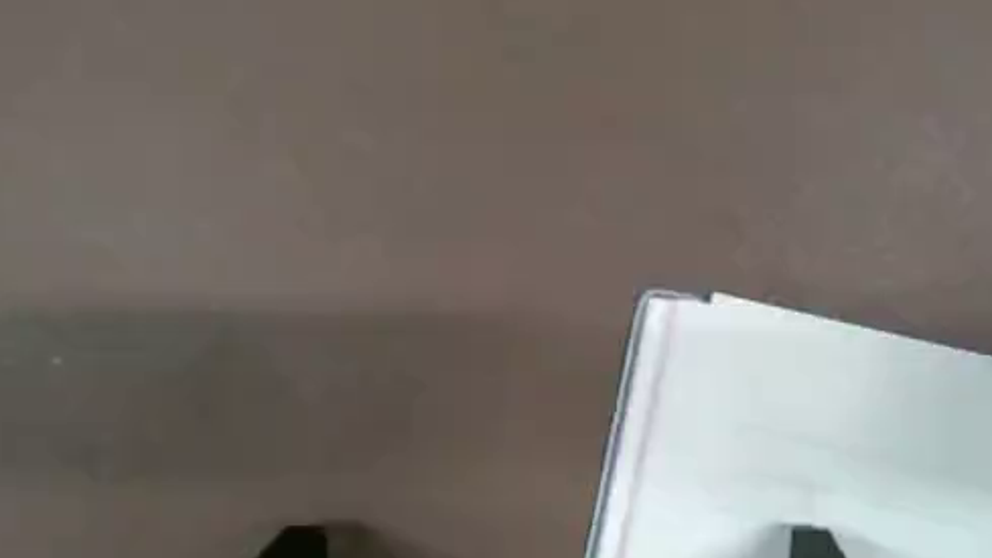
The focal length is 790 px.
In the wrist camera, up or down from the end effector centerline, how far is the pale page at (x=926, y=455) in centimetres? Answer in JSON. Positive means down. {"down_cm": -2.2}
What lateral correction lines the TCP up with the pale page at (x=926, y=455) in centimetres? Answer in JSON. Positive means right. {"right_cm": 6.6}
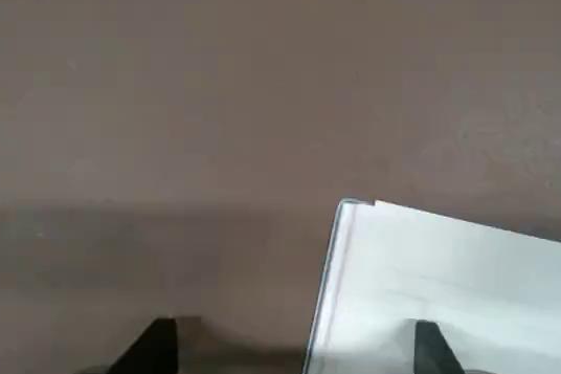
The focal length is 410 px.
In the wrist camera, up or down from the end effector centerline, how far is the page at (x=486, y=282) in centimetres? Answer in JSON. Count down as positive. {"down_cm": -2.2}
What lateral correction lines the TCP up with the page at (x=486, y=282) in centimetres? Answer in JSON. Positive means right. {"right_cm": 6.6}
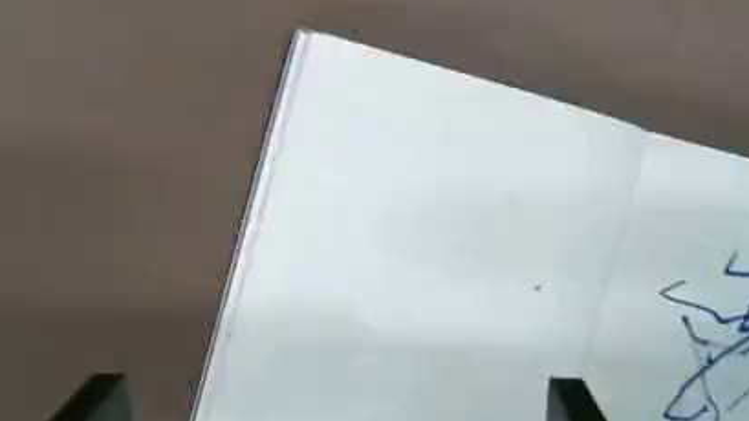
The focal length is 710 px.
What lateral correction lines the TCP up with the blank page in centimetres? Answer in JSON. Count right as positive. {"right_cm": 2.7}
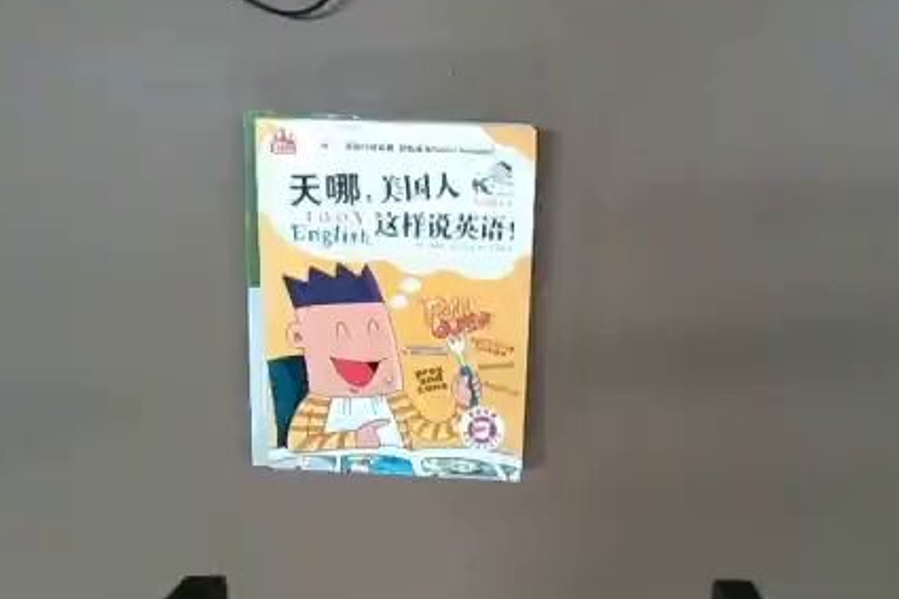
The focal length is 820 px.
What lateral correction lines the TCP up with the illustrated book in centimetres? Answer in JSON. Use signs: + is right. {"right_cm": -7.9}
